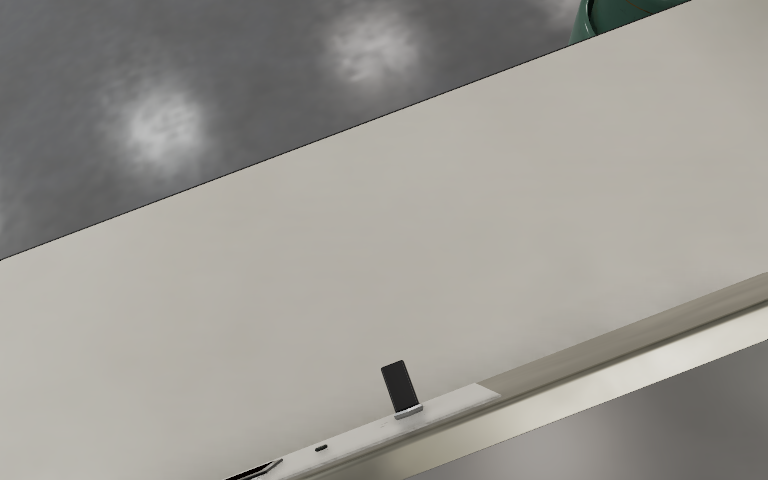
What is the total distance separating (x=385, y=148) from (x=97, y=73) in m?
1.81

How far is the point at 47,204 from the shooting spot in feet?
5.87

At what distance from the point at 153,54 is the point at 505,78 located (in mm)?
1758

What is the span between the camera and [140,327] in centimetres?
46.5

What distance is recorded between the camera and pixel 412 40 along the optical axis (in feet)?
6.09

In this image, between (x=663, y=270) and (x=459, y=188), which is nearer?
(x=663, y=270)

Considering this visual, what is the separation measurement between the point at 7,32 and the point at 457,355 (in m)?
2.35

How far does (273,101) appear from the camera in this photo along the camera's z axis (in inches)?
72.16

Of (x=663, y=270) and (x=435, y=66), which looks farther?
(x=435, y=66)

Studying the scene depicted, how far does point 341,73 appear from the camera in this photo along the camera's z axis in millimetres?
1841

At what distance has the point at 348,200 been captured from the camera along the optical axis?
0.49 m

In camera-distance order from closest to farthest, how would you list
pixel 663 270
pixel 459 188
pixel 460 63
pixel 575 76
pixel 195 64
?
pixel 663 270 < pixel 459 188 < pixel 575 76 < pixel 460 63 < pixel 195 64

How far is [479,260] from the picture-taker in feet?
1.46

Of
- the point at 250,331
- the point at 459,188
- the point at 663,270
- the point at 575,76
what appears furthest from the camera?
the point at 575,76

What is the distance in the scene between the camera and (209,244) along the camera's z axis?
0.49m

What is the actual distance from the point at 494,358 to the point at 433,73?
1.47 meters

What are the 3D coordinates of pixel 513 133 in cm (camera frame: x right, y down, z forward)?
(9.5, -7.8, 49.2)

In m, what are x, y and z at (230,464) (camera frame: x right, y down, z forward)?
(-0.092, 0.135, 0.403)

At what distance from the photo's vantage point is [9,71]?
2116mm

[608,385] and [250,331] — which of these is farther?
[250,331]

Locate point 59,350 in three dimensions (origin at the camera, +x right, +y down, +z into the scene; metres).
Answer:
(-0.226, 0.077, 0.467)

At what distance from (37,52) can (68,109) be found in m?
0.33

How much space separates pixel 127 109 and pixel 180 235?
158.3cm
